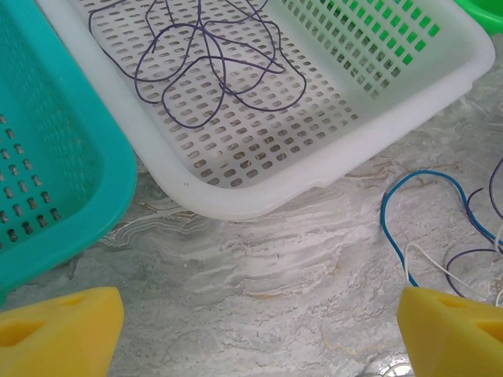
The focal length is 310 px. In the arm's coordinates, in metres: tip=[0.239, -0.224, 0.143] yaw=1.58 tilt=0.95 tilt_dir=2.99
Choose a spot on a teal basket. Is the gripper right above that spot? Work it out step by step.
Teal basket: at (68, 164)
Spot straight below the gripper: (219, 329)
Gap right in the picture ≈ -0.102 m
Gap up in the picture ≈ 0.089 m
Picture right, in the arm's axes = (cos(yaw), sin(yaw)) = (cos(1.58), sin(1.58)) = (-0.009, 1.000)
Picture up, in the arm's axes = (-sin(yaw), cos(yaw)) = (-1.000, -0.009)
Move = gap right · picture right + gap up · picture up = -0.102 · (-0.009, 1.000) + 0.089 · (-1.000, -0.009) = (-0.088, -0.103) m
New position = tip + move = (0.239, -0.224) + (-0.088, -0.103) = (0.151, -0.327) m
Distance to move = √((-0.088)² + (-0.103)²) = 0.135 m
Lined up (within 0.02 m)? 0.135 ≥ 0.02, so no
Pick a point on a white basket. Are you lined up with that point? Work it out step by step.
White basket: at (385, 63)
Spot straight below the gripper: (219, 329)
Gap right in the picture ≈ 0.135 m
Gap up in the picture ≈ 0.221 m
Picture right, in the arm's axes = (cos(yaw), sin(yaw)) = (cos(1.58), sin(1.58)) = (-0.009, 1.000)
Picture up, in the arm's axes = (-sin(yaw), cos(yaw)) = (-1.000, -0.009)
Move = gap right · picture right + gap up · picture up = 0.135 · (-0.009, 1.000) + 0.221 · (-1.000, -0.009) = (-0.222, 0.133) m
New position = tip + move = (0.239, -0.224) + (-0.222, 0.133) = (0.017, -0.091) m
Distance to move = √((-0.222)² + 0.133²) = 0.259 m
Lined up (within 0.02 m)? 0.259 ≥ 0.02, so no
